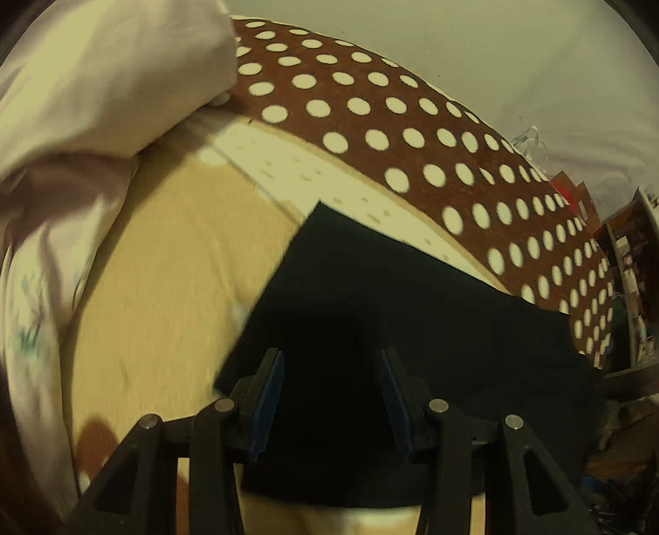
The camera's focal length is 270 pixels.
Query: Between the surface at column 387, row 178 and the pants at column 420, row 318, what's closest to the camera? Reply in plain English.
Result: It looks like the pants at column 420, row 318 is nearer.
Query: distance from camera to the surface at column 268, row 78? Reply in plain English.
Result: Its depth is about 230mm.
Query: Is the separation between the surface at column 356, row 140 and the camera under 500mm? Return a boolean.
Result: true
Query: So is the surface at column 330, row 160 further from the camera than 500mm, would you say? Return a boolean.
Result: false
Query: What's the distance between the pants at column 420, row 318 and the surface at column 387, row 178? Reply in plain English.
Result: My estimate is 129mm.
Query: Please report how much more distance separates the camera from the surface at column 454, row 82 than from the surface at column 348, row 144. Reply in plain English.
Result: Something like 452mm.
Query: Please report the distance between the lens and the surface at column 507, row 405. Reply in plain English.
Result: About 178mm.
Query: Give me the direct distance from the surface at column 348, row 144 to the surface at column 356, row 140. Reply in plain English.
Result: Approximately 11mm.
